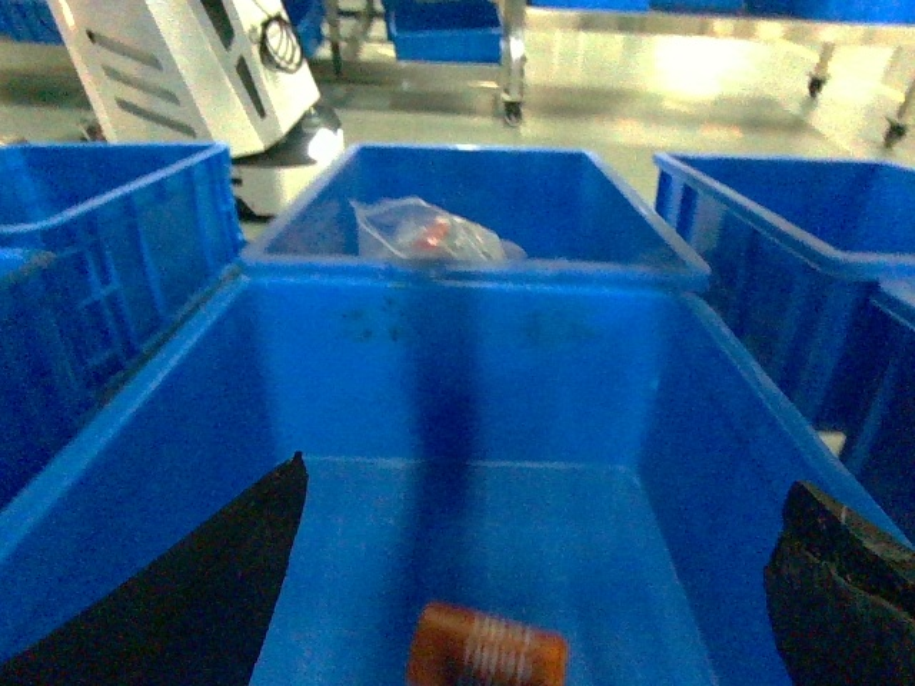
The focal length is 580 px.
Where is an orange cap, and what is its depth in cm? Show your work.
Location: (462, 646)
Edges: (412, 643), (565, 643)
Size in the image = 565 - 412 = 153 px
Physical size ≈ 8.1 cm
Distance = focal length · physical size / size in the image = 580 · 8.1 / 153 = 30.7 cm
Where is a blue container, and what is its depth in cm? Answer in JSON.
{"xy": [564, 458], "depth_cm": 45.7}
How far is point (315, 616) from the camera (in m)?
0.353
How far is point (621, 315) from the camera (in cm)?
40.4
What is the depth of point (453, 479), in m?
0.452
